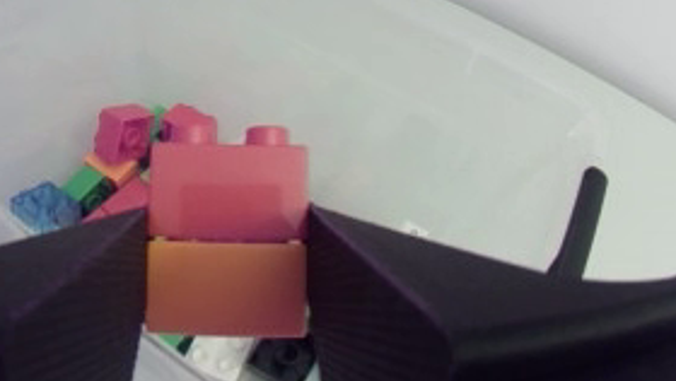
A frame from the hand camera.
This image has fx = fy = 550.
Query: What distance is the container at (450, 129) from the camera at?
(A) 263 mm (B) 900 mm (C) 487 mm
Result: (A)
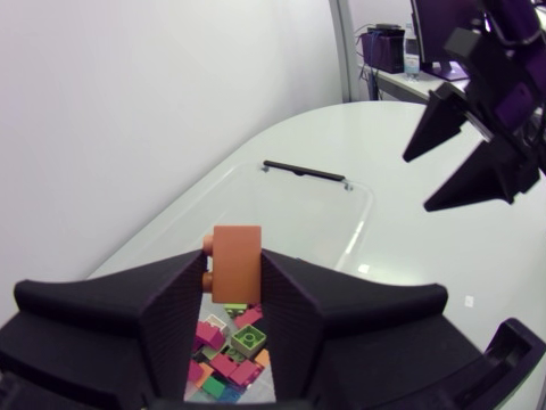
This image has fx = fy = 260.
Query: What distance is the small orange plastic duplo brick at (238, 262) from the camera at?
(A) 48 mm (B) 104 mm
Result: (B)
